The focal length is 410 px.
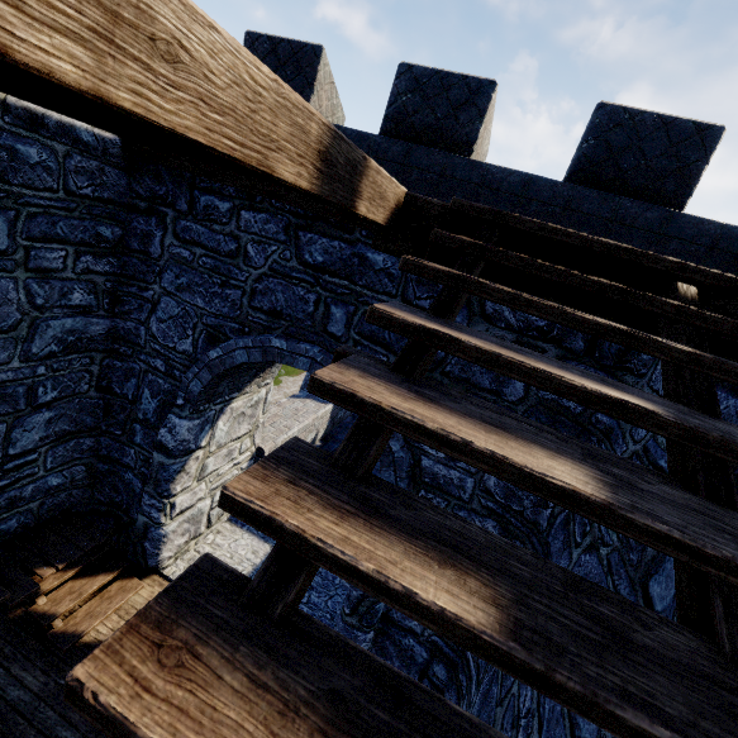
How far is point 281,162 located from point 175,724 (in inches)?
53.4

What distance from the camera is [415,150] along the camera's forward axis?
528 cm

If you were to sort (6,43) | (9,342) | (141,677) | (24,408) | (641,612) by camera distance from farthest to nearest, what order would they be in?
(24,408) → (9,342) → (641,612) → (141,677) → (6,43)

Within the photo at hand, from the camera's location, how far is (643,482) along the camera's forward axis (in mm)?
1149

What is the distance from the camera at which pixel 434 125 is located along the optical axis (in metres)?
5.41

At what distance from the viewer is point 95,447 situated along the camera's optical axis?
6037 millimetres

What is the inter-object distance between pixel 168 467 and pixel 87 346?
196cm

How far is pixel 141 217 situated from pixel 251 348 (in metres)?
2.24

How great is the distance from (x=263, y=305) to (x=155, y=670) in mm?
4373

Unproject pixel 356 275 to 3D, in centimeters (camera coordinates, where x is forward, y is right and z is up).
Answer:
(435, -14, 101)

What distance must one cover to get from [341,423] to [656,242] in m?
8.98

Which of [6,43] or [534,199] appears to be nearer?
[6,43]

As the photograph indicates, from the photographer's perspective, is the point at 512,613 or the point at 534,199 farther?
the point at 534,199

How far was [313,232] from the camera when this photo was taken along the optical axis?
441 cm

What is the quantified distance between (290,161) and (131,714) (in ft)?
4.54

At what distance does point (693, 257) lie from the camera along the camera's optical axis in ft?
15.0

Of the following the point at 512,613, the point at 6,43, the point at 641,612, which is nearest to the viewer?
the point at 6,43

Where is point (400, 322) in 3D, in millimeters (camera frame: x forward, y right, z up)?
(1380, 105, 161)

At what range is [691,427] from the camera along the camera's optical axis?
1168mm

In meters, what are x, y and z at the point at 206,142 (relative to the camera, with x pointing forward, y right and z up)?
(0.96, -0.39, 0.54)

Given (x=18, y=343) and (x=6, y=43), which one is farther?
(x=18, y=343)

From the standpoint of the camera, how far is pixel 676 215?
4.56 m

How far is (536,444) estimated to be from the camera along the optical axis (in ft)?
3.82
